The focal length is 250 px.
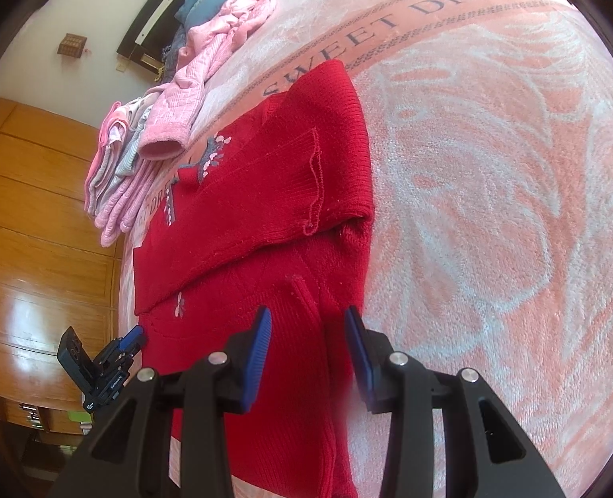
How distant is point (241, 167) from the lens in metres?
0.212

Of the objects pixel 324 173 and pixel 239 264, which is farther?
pixel 239 264

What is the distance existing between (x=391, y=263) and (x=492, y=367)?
0.078 m

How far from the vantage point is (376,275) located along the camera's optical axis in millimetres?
129

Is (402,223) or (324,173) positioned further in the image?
(324,173)

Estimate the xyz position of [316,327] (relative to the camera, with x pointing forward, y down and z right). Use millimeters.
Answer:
(140, 46, 6)

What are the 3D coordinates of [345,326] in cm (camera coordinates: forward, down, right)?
(10.9, 3.6, 1.8)

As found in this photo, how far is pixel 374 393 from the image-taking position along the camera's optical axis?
0.066 m

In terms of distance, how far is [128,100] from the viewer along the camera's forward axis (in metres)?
1.322

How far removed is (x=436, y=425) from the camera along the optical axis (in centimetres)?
8.3

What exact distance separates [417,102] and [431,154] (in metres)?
0.044

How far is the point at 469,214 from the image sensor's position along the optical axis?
10.1cm

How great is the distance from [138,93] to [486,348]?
7.481 ft

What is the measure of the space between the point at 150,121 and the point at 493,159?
1.808 ft

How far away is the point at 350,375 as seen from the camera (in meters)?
0.120

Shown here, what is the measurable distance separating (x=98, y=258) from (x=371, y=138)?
1982mm

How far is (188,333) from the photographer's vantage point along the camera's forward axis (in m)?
0.233

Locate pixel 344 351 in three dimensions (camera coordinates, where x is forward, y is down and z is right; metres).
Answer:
(0.125, 0.056, 0.021)

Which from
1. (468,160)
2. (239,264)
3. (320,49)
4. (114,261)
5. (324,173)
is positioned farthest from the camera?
(114,261)

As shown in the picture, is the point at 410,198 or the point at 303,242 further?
the point at 303,242

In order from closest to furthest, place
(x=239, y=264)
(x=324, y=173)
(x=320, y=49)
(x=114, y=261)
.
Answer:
(x=324, y=173) < (x=239, y=264) < (x=320, y=49) < (x=114, y=261)

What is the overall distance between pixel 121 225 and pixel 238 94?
0.539 meters

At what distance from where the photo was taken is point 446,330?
0.098 metres
